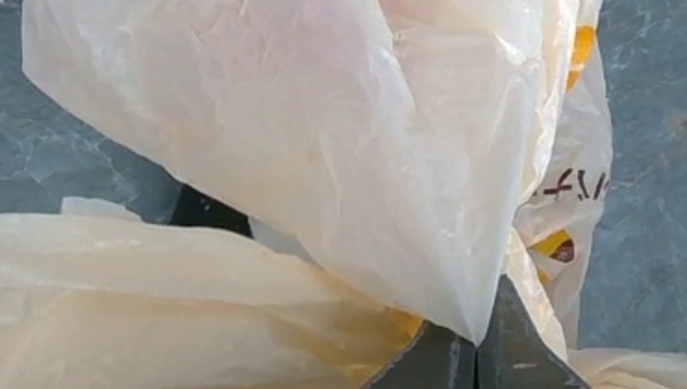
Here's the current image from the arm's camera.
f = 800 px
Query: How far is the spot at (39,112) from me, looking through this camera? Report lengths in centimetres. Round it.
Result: The spot at (39,112) is at a depth of 32 cm.
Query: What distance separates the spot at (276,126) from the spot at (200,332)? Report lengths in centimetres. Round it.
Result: Measured point to point, the spot at (276,126) and the spot at (200,332) are 4 cm apart.
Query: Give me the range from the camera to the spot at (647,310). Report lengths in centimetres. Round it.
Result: The distance between the lens and the spot at (647,310) is 41 cm.
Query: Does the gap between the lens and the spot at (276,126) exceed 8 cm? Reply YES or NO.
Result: YES
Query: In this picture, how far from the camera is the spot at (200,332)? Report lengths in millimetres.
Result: From the lens, the spot at (200,332) is about 149 mm away.
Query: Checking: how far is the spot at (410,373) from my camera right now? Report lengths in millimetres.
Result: Along the camera's viewing axis, the spot at (410,373) is 98 mm out.
